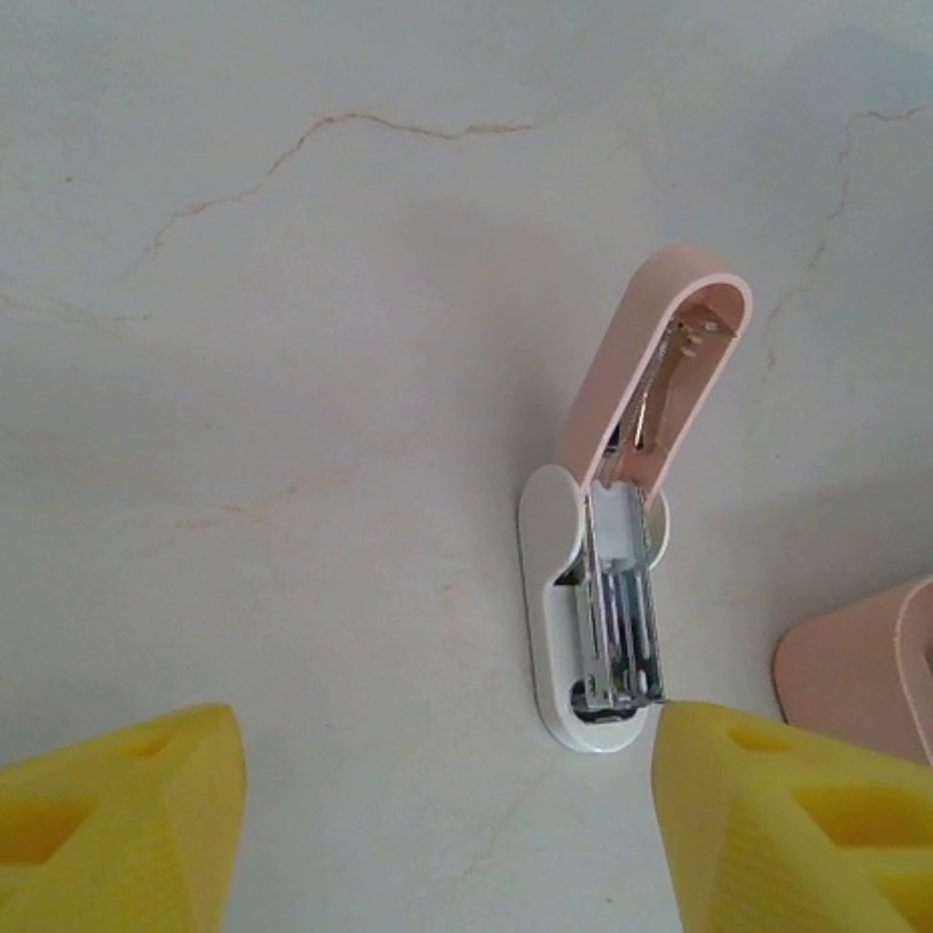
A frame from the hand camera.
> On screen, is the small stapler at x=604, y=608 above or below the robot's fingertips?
Above.
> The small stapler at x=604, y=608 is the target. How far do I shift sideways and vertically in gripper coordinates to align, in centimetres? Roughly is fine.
right by 4, down by 4
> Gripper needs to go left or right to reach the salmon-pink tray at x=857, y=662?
right
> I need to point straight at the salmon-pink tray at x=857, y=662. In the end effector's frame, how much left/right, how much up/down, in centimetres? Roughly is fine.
right by 10, down by 5
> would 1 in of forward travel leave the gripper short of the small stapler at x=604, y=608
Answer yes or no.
Yes.
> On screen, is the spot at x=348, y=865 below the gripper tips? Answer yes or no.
Yes.
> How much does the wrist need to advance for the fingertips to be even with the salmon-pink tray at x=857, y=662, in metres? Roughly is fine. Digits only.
0.08
